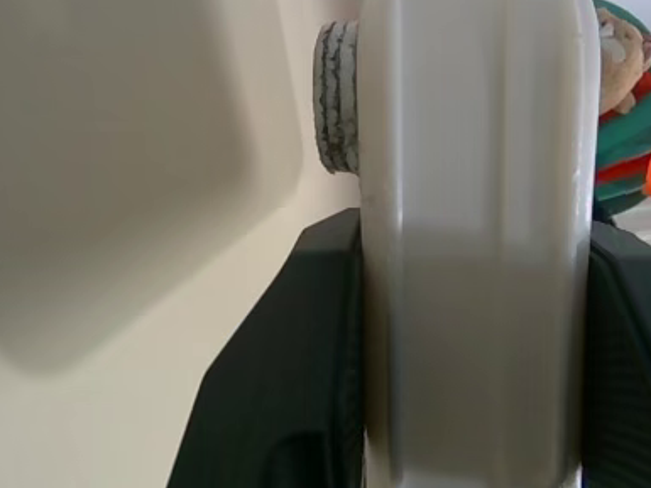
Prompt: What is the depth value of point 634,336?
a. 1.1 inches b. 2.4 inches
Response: b.

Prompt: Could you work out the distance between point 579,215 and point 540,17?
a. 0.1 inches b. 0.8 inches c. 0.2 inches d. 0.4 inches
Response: b.

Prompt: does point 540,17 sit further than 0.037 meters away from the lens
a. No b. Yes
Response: b.

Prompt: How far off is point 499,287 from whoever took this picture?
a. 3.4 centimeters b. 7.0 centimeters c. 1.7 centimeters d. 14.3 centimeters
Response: b.

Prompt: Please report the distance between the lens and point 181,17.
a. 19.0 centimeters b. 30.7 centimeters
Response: a.

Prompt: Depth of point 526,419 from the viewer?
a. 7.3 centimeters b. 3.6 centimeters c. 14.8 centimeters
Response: a.

